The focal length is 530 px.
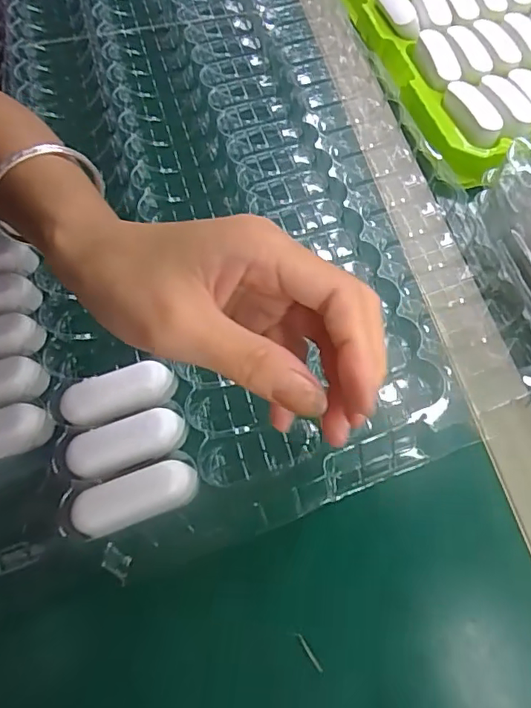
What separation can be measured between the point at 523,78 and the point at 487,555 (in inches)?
14.51

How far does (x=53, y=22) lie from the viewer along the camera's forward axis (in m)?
0.500

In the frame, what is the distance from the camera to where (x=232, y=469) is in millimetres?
335

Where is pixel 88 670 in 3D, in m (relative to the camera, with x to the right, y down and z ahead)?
(-0.085, 0.153, 0.310)

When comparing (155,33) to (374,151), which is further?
(155,33)

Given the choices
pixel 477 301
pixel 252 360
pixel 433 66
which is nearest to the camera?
pixel 252 360

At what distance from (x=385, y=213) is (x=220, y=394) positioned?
18.3cm

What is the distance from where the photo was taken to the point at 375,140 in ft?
1.356

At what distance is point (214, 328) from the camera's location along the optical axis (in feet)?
0.649

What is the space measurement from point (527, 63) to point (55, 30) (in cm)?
45.1

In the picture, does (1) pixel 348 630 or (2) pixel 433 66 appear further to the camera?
(2) pixel 433 66

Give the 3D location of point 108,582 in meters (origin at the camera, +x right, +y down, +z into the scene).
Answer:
(-0.081, 0.117, 0.321)

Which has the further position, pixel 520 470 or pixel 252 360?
pixel 520 470

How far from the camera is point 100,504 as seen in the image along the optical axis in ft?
1.025

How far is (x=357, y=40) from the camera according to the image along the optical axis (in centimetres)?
44.1

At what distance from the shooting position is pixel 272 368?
201 millimetres

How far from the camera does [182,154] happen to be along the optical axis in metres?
0.429

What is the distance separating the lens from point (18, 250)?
378 mm

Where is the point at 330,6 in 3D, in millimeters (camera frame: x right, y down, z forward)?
(64, -354, 478)

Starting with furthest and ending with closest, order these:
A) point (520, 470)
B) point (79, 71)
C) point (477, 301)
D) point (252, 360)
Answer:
point (79, 71), point (477, 301), point (520, 470), point (252, 360)

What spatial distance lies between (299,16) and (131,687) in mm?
545
